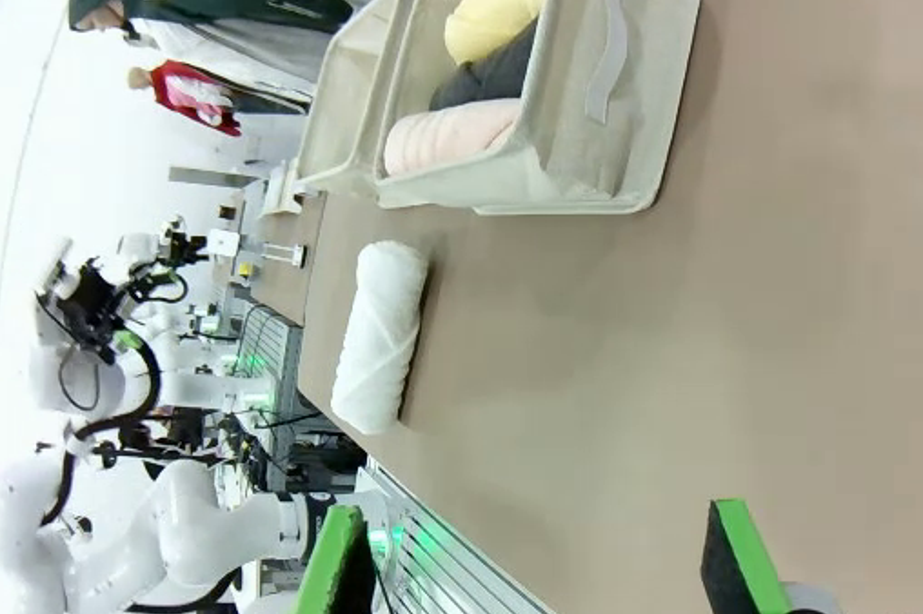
<question>From this vantage point, how far off is the pale yellow towel near 506,2?</question>
<answer>0.483 m, roughly.</answer>
<question>What gripper opening do I need for the white towel near 389,275?</question>
<answer>Looks like 0.079 m.</answer>
<question>Give the depth of the dark grey towel near 495,77 relative to the camera.</question>
<answer>The camera is 0.508 m from the dark grey towel near 495,77.</answer>
<question>How far do you reckon the pale yellow towel near 506,2 is from the dark grey towel near 495,77?</question>
<answer>Looks like 0.064 m.</answer>
